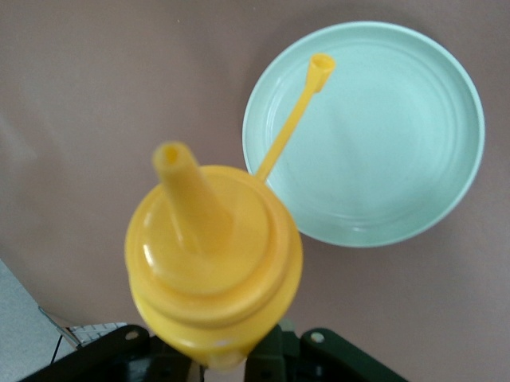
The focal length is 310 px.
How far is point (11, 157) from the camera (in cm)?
48.8
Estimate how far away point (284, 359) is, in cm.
9.3
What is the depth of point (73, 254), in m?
0.547
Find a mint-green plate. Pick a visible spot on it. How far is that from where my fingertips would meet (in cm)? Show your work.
Where the fingertips would meet: at (236, 304), depth ≈ 16.4 cm
Mint-green plate: at (381, 157), depth ≈ 28.6 cm
Forward = object depth − fingertip depth = 28.6 − 16.4 = 12.2 cm
Right of the fingertips ≈ 12.7 cm
Down from the fingertips ≈ -9.2 cm
Straight-line distance = √(forward² + right² + down²) = √(12.2² + 12.7² + (-9.2)²) = 19.9 cm
